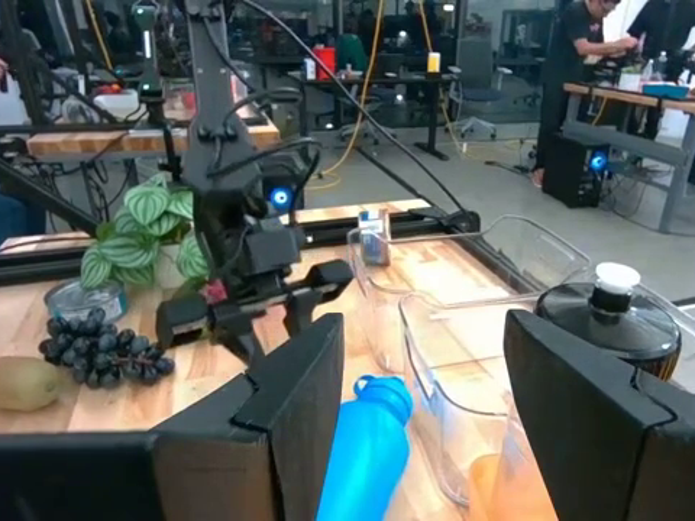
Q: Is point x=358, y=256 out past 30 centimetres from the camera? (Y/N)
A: Y
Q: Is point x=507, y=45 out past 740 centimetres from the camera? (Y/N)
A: N
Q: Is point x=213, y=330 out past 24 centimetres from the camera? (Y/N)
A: Y
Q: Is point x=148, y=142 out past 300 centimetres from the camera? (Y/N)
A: N
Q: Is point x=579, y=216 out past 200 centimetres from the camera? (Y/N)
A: Y
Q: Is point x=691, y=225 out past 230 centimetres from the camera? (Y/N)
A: Y
